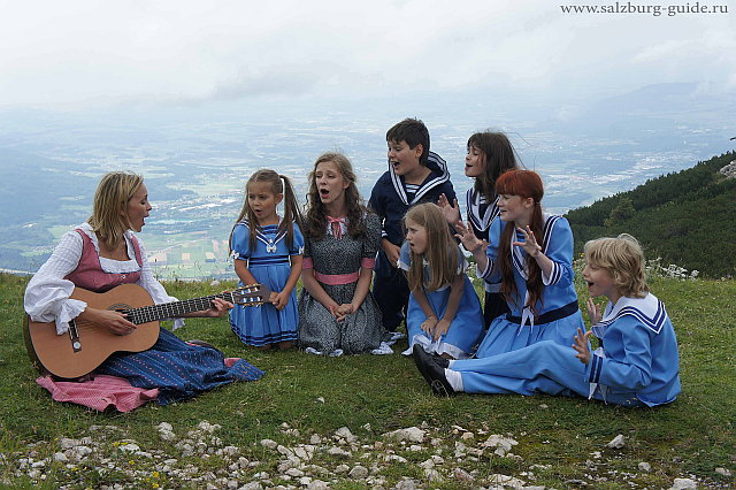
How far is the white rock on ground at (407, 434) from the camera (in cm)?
535.5
